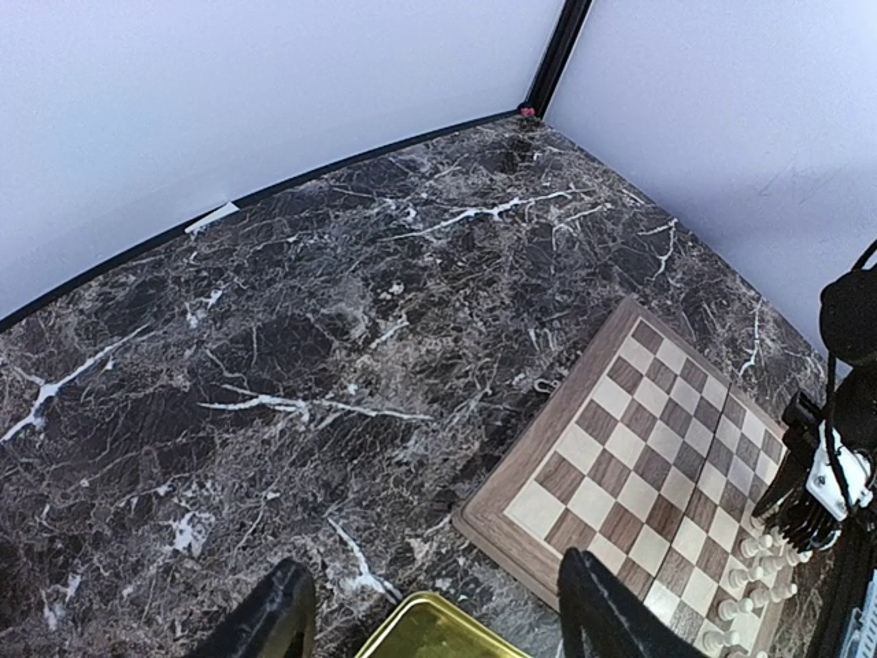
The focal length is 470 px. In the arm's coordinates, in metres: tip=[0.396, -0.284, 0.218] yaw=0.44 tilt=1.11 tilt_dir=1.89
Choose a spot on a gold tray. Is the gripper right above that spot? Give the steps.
Gold tray: at (428, 627)
Where the gripper would land: (359, 624)
Gap right in the image ~ 0.043 m
Gap up in the image ~ 0.000 m
Image right, in the arm's axes = (cos(yaw), sin(yaw)) = (cos(0.44), sin(0.44)) = (0.905, 0.426)
Image up, in the arm's axes = (-sin(yaw), cos(yaw)) = (-0.426, 0.905)
Move = gap right * image right + gap up * image up = 0.043 * (0.905, 0.426) + 0.000 * (-0.426, 0.905) = (0.039, 0.018) m
Goal = tip + move = (0.396, -0.284) + (0.039, 0.018) = (0.435, -0.266) m
Distance to move = sqrt(0.039**2 + 0.018**2) = 0.043 m
Lined up (within 0.02 m)? 0.043 >= 0.02, so no
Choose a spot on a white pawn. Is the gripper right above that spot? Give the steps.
White pawn: at (714, 638)
Where the gripper would land: (359, 624)
Gap right in the image ~ 0.252 m
Gap up in the image ~ -0.038 m
Image right, in the arm's axes = (cos(yaw), sin(yaw)) = (cos(0.44), sin(0.44)) = (0.905, 0.426)
Image up, in the arm's axes = (-sin(yaw), cos(yaw)) = (-0.426, 0.905)
Move = gap right * image right + gap up * image up = 0.252 * (0.905, 0.426) + (-0.038) * (-0.426, 0.905) = (0.244, 0.073) m
Goal = tip + move = (0.396, -0.284) + (0.244, 0.073) = (0.640, -0.211) m
Distance to move = sqrt(0.244**2 + 0.073**2) = 0.255 m
Lined up (within 0.02 m)? 0.255 >= 0.02, so no
